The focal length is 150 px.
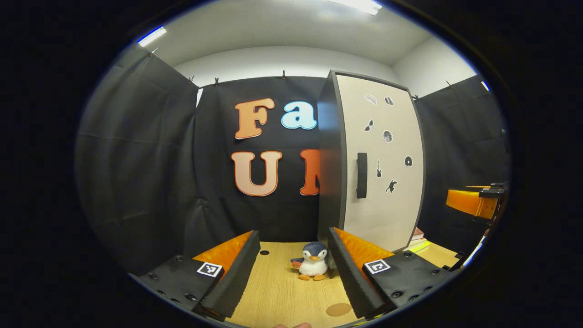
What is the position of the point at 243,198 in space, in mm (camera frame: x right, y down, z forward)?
(-302, 241, 892)

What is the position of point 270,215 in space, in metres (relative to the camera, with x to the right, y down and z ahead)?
(-0.124, 0.362, 0.876)

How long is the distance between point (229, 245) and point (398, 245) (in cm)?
68.0

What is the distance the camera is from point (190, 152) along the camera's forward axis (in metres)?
0.804

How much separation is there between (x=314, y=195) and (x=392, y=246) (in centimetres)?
57.6

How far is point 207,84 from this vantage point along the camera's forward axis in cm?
90.9

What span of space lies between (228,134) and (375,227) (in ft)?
3.276

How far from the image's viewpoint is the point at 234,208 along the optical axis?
0.890 meters

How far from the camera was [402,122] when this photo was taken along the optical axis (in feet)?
1.362

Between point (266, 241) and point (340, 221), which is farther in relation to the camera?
point (266, 241)

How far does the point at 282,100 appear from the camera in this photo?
93.3 cm

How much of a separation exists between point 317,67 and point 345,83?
936 mm

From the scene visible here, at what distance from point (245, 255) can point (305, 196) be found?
80.6 cm

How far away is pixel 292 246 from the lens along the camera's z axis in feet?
2.603

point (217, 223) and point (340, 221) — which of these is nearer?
point (340, 221)

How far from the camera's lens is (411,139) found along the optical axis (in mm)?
416

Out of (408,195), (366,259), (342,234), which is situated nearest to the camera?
(366,259)

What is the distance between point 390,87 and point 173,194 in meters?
1.227

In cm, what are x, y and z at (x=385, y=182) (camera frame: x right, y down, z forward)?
(31.4, 6.4, 40.7)

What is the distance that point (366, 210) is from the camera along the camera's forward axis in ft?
1.323

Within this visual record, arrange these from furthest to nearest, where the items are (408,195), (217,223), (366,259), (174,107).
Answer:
(217,223), (174,107), (408,195), (366,259)

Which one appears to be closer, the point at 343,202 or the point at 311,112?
the point at 343,202

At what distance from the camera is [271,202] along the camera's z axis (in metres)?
0.881
